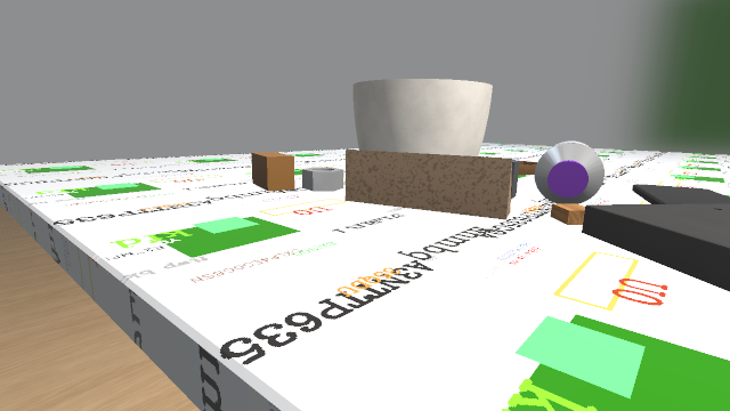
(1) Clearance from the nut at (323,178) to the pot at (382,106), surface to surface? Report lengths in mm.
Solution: 35 millimetres.
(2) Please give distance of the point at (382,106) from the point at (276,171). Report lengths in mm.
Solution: 128 millimetres.
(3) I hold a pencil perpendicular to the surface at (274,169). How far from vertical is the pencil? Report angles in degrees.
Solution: 90 degrees.
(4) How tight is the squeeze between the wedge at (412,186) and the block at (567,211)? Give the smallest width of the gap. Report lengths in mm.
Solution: 30 millimetres.
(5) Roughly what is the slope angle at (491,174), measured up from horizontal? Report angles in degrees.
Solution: 90 degrees.
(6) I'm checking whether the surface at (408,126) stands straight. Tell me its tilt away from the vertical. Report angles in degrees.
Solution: 7 degrees.
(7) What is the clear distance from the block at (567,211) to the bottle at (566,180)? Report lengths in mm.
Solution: 13 millimetres.
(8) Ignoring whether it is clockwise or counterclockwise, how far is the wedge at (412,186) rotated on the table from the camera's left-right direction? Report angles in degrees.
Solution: 26 degrees.
